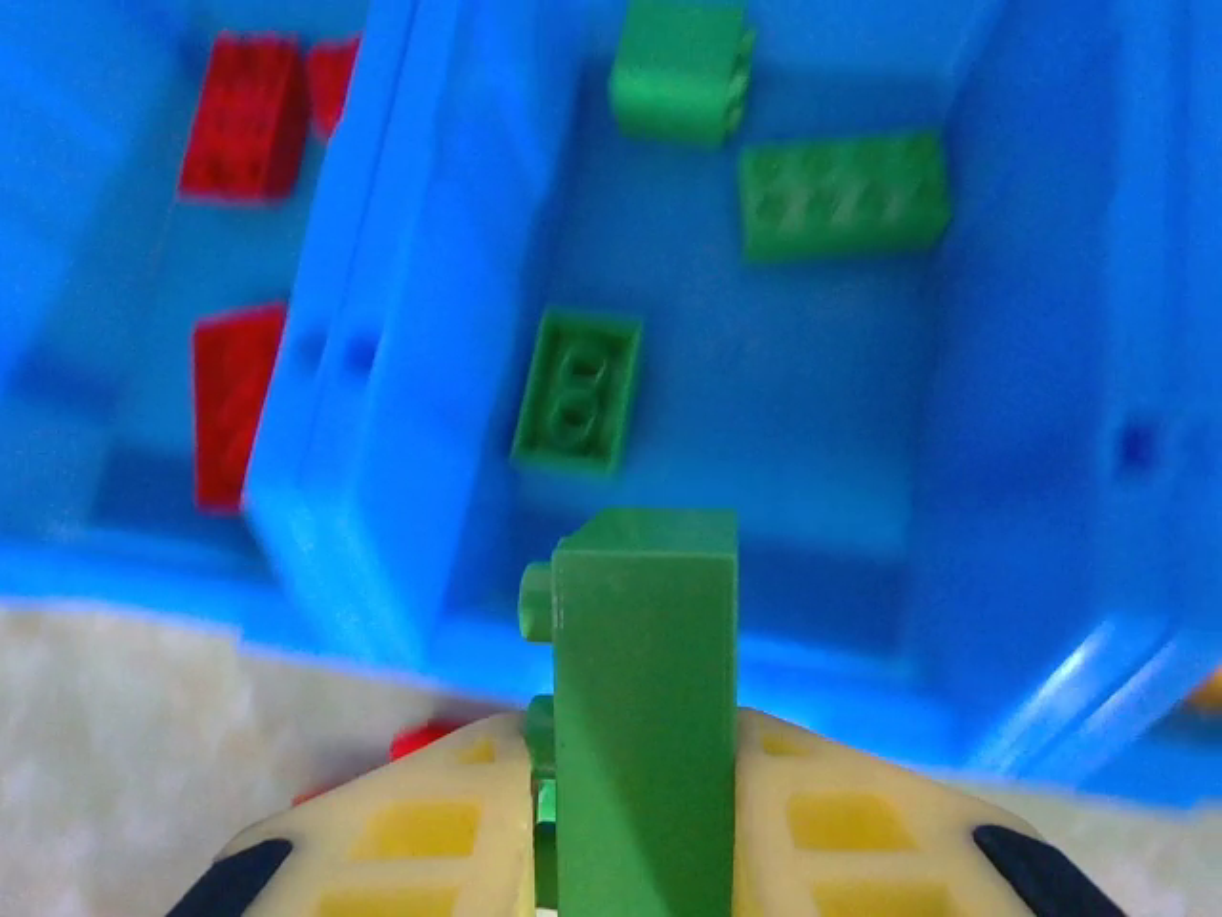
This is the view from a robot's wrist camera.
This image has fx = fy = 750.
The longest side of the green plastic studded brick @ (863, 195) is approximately 64 mm.
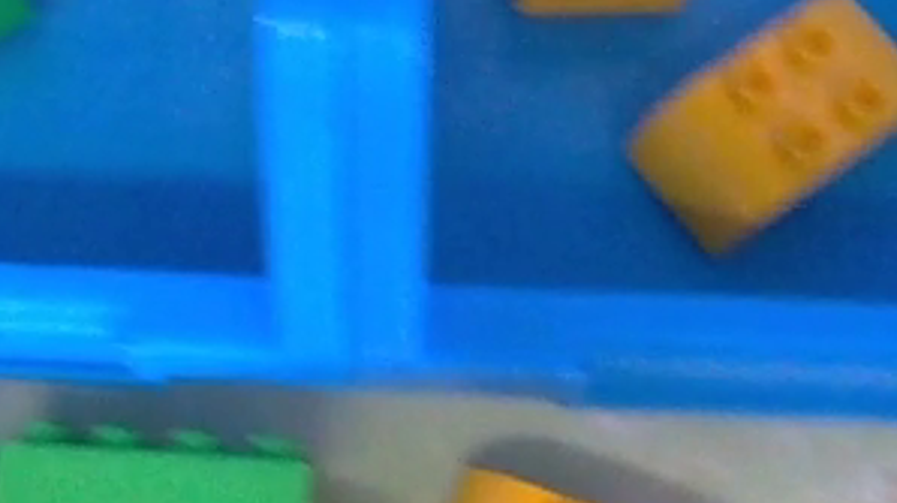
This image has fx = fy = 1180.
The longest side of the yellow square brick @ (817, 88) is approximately 60 mm.
